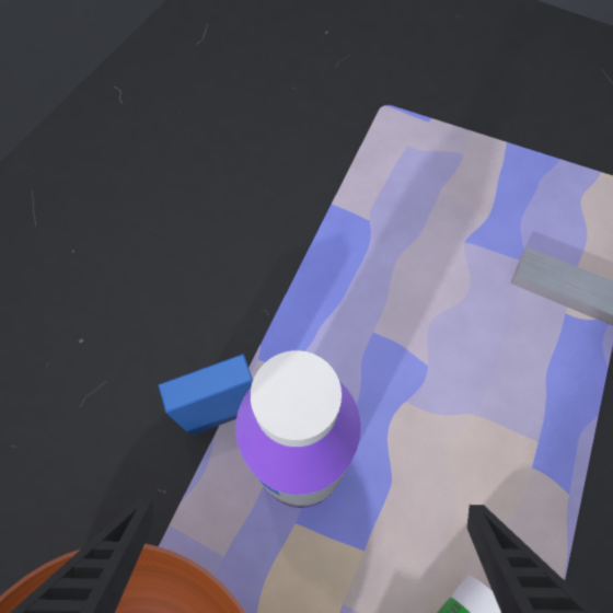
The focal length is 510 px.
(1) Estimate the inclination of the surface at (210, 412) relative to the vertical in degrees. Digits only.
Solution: 0
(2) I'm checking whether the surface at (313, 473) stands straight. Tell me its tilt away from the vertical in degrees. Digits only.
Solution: 22
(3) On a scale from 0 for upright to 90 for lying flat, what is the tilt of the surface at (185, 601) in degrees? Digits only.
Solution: 45
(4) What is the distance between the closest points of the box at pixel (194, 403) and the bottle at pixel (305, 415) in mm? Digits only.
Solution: 16
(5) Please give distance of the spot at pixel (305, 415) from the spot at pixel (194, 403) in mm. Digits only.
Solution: 121
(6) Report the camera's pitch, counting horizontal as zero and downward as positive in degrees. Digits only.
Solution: 66
